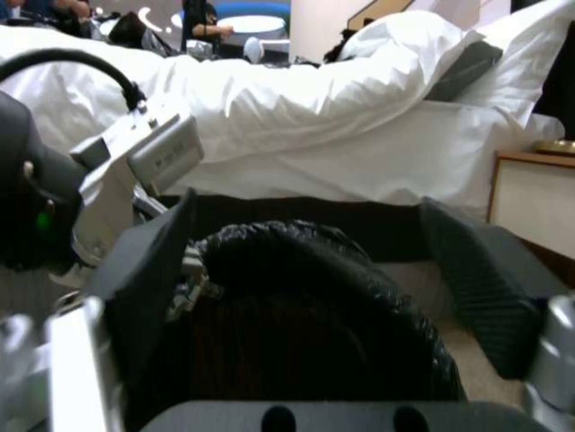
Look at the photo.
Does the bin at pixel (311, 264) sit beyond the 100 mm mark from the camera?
Yes.

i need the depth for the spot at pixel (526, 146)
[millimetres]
812

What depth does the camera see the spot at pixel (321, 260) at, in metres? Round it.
0.21

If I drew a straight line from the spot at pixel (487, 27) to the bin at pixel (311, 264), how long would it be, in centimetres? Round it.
115

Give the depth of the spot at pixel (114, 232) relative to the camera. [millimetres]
149

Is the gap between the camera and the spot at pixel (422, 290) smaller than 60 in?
Yes.

